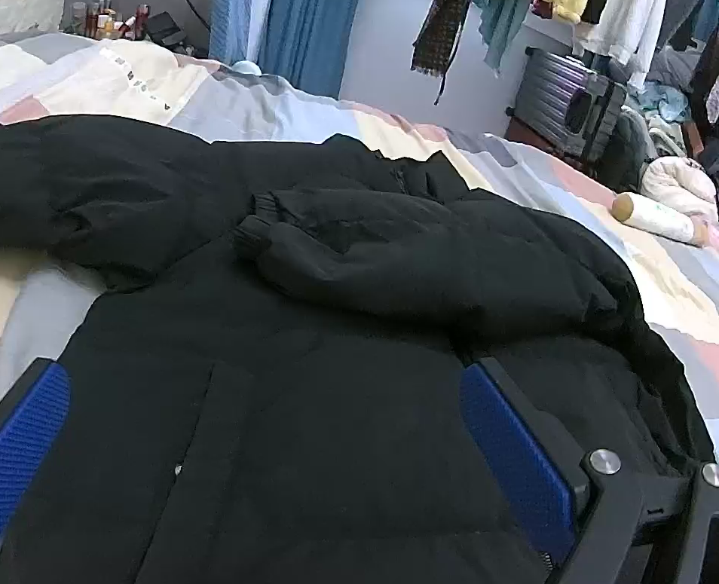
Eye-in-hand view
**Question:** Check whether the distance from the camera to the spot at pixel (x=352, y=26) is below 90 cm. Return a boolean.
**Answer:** False

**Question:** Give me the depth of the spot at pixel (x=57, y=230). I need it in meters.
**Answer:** I'd say 0.281 m.

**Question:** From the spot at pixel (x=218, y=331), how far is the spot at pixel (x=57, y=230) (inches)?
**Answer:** Estimated: 5.6 in.

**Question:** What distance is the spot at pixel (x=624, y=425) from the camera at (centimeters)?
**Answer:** I'd estimate 34.4 cm.

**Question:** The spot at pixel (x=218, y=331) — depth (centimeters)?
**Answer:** I'd say 30.1 cm.

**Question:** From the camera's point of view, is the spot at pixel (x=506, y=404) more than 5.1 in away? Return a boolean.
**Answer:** False

